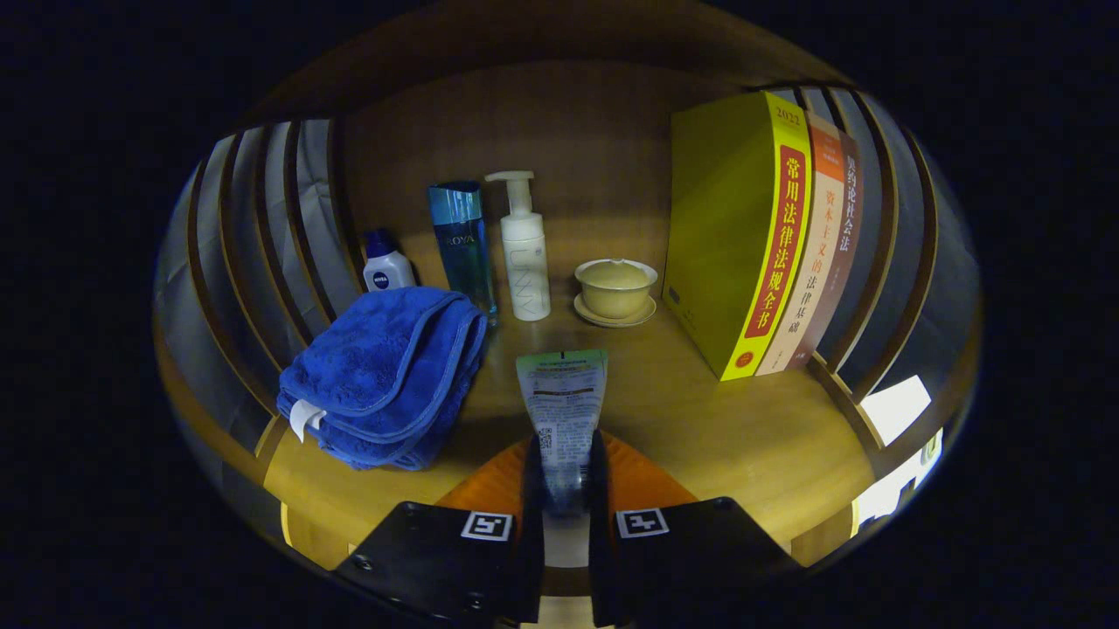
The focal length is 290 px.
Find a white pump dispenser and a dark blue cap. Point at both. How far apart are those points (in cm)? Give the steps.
White pump dispenser: at (524, 254), depth: about 28.3 cm
Dark blue cap: at (378, 244), depth: about 27.5 cm
Gap across the image: about 18.4 cm
Depth gap = 28.3 - 27.5 = 0.8 cm
Total distance = sqrt(gap across the image^2 + depth gap^2) = sqrt(18.4^2 + 0.8^2) = 18.4 cm
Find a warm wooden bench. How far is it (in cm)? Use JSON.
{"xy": [744, 427], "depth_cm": 18.2}
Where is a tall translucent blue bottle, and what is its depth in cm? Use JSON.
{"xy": [462, 246], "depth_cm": 26.0}
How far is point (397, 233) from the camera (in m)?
0.30
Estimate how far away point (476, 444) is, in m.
0.19
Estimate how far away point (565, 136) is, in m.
0.24
